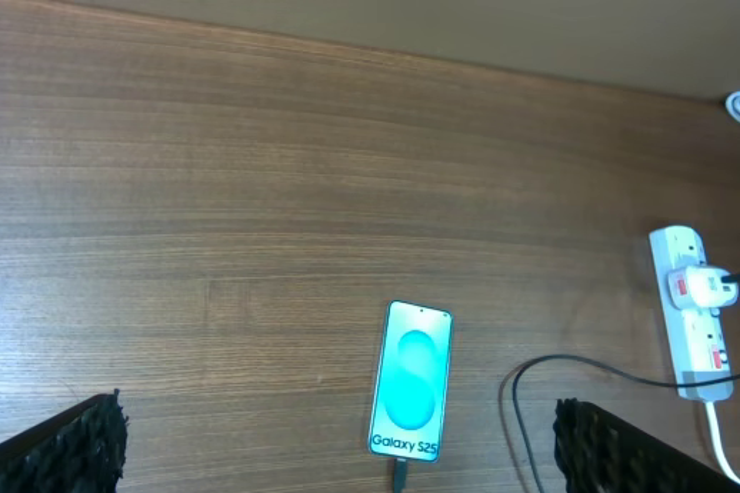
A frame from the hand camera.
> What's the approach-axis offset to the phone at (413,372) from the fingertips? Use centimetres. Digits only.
28.7
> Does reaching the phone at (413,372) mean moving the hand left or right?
right
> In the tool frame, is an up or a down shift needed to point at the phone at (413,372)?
down
